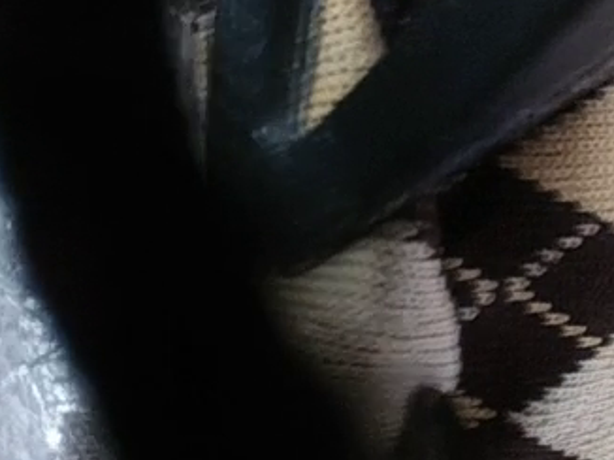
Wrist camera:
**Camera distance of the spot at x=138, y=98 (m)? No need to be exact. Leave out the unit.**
0.09

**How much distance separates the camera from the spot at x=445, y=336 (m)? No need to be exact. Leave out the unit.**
0.08

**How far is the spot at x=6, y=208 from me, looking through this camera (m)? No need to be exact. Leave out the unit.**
0.09

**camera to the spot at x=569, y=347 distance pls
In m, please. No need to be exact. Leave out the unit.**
0.09

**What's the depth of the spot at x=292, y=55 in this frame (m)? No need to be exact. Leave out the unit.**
0.07

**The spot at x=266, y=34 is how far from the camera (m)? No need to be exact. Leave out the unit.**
0.07

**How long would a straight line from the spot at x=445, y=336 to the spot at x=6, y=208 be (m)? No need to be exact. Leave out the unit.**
0.07

